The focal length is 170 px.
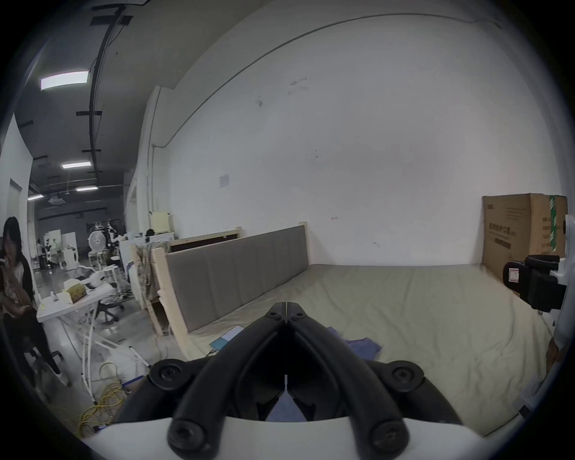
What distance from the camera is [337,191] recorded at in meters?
1.343

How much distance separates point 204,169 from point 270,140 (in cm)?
134.9

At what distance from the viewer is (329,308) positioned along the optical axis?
731 millimetres

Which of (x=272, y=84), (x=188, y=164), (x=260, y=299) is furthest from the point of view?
(x=188, y=164)

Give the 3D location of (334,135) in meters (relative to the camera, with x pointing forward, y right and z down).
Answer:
(1.275, 0.400, -0.809)

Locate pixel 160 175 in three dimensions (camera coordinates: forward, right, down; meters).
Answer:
(3.484, -3.316, -1.442)

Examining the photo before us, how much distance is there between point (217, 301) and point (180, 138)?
3899 millimetres

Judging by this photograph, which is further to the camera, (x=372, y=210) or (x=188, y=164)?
(x=188, y=164)

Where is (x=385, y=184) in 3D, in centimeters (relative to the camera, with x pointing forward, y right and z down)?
(112.3, 73.9, -34.8)

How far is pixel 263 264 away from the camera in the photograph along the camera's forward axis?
1011mm

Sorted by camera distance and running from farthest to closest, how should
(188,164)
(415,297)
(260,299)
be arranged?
(188,164)
(260,299)
(415,297)

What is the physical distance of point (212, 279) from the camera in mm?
711

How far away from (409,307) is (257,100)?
94.95 inches

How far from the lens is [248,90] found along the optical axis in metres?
1.737

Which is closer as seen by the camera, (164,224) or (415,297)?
(415,297)

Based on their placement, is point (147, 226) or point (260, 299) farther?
point (147, 226)

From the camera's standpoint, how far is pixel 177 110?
8.114 ft

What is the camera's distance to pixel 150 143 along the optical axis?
3.138 m

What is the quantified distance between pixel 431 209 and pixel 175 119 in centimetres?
455.5

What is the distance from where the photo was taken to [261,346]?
6.5 cm

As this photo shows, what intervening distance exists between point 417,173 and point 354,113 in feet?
2.337

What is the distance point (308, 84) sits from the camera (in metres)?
1.307

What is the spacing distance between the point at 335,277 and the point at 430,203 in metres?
0.897
